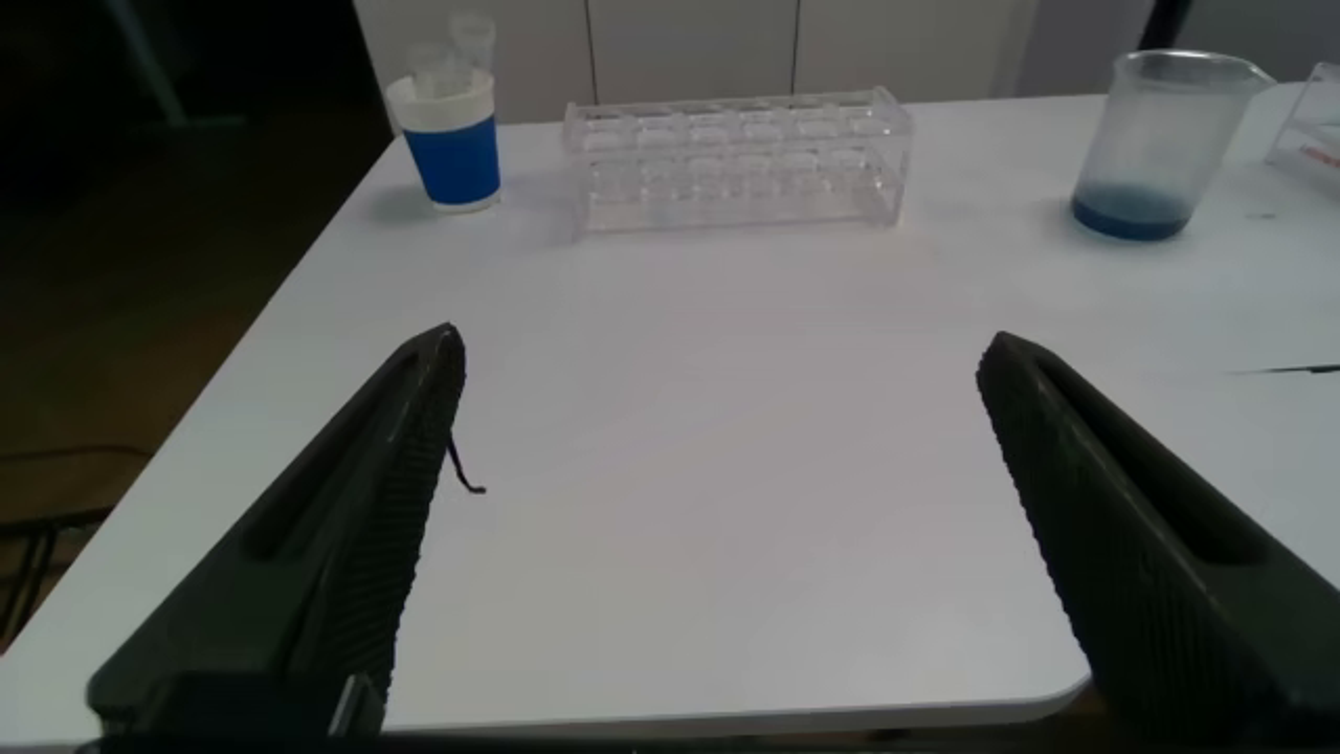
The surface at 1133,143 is seven centimetres above the table.
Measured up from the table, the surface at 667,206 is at two centimetres.
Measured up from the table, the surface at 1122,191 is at three centimetres.
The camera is twenty-five centimetres above the table.
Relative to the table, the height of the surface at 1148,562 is eighteen centimetres.
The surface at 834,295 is zero centimetres above the table.
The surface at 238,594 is nineteen centimetres above the table.
